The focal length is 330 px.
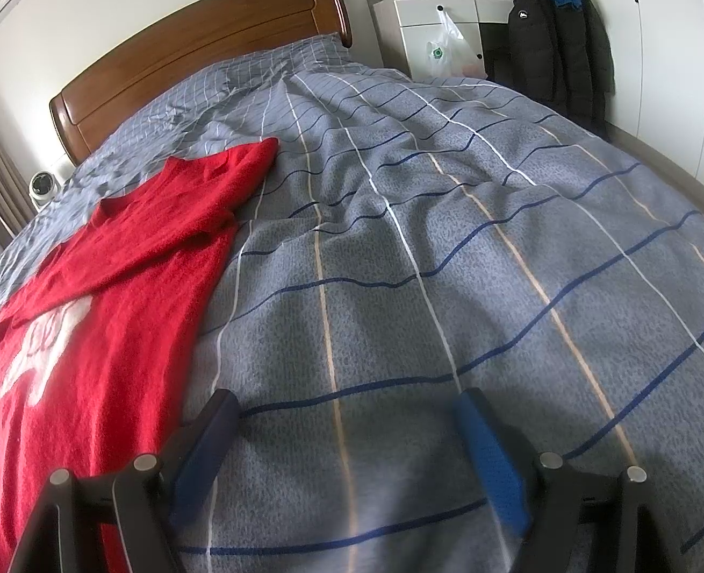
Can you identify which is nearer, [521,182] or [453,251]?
[453,251]

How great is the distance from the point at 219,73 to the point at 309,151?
1.25 metres

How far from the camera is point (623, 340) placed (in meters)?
0.09

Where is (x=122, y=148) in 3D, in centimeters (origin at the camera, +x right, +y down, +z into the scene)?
(-96.8, -60.6, 107.5)

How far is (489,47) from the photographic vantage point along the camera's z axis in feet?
3.96

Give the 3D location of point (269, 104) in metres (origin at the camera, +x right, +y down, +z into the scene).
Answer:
(-0.165, -0.373, 0.587)

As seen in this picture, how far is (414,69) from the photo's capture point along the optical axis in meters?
1.27

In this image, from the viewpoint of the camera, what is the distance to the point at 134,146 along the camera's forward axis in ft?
3.18

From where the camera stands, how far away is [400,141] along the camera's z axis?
0.25 m

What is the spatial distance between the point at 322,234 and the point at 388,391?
0.334 ft

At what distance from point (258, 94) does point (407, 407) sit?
3.278 ft

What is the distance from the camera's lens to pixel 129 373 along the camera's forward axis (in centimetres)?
13.3

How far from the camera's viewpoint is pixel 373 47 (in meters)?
1.52

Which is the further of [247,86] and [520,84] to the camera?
[520,84]

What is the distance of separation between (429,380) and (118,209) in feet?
1.45

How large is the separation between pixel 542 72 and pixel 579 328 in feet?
5.36

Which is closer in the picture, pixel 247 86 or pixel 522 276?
pixel 522 276

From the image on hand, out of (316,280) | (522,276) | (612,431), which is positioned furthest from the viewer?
(316,280)

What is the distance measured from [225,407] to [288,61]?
1456 mm

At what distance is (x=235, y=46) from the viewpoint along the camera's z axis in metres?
1.29

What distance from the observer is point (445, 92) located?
31.3 centimetres

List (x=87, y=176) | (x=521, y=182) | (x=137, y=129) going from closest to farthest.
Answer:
(x=521, y=182)
(x=87, y=176)
(x=137, y=129)

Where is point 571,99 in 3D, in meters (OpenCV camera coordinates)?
(1.075, -0.932, 1.170)
